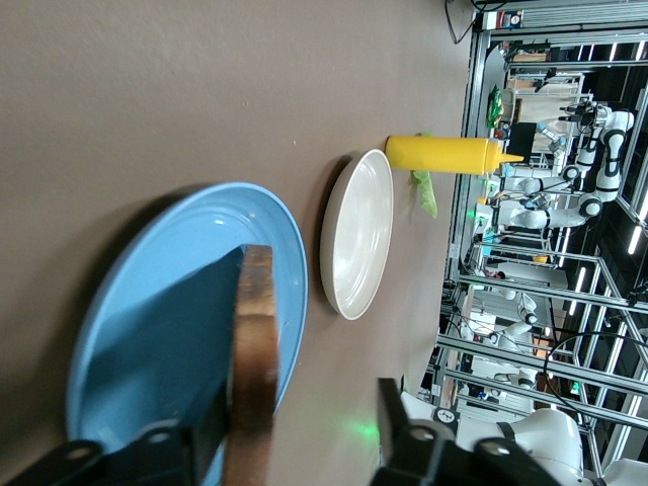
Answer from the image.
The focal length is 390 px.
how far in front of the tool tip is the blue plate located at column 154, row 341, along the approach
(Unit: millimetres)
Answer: 52 millimetres.
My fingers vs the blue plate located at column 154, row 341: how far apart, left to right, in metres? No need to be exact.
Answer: Left 0.09 metres.
